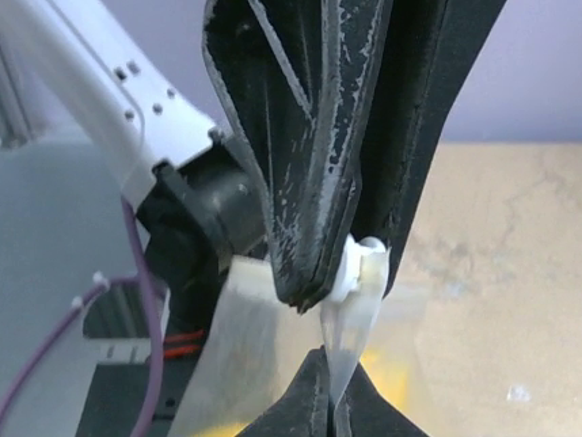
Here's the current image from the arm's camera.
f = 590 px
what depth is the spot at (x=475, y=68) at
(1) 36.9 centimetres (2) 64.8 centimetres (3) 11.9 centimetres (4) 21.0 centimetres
2
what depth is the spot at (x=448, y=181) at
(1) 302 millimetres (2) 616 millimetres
2
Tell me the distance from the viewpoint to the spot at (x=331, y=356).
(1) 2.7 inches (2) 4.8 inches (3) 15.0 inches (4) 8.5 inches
2
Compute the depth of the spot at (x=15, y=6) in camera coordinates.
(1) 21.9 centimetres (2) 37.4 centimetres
2
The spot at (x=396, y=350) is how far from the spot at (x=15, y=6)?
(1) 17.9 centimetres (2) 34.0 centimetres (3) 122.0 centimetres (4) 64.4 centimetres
2
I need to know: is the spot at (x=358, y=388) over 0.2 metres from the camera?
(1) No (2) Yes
1
